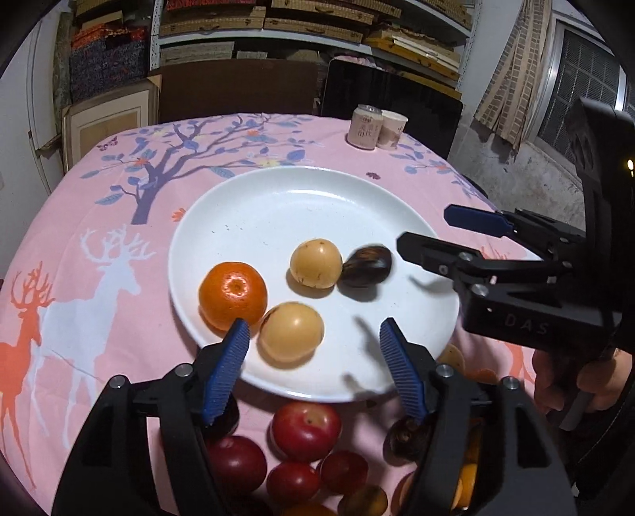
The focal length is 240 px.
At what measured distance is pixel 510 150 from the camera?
3.388ft

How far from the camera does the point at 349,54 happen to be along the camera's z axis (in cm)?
100.7

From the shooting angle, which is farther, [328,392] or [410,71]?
[410,71]

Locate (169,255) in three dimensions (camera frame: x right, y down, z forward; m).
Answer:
(-0.110, -0.005, 0.163)

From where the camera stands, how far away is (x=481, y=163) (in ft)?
4.200

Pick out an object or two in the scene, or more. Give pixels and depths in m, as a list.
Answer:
- white plate (277, 206): 0.266 m
- paper cup (390, 129): 0.462 m
- can (364, 126): 0.438 m
- blurred dark brown fruit (365, 266): 0.192 m

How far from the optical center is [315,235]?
9.83 inches

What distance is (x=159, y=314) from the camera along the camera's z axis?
0.162 meters

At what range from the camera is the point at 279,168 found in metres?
0.273

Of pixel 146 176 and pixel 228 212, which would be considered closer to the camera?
pixel 228 212

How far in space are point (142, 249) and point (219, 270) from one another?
12.4cm

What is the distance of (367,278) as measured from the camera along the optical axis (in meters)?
0.194

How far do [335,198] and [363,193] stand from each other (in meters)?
0.035

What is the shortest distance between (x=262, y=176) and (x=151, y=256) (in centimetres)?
15.0

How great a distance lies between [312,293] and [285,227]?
0.084 meters

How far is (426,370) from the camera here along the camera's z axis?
7.6 cm

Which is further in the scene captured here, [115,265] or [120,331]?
[115,265]

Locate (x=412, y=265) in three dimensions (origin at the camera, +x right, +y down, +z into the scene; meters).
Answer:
(0.102, 0.004, 0.241)
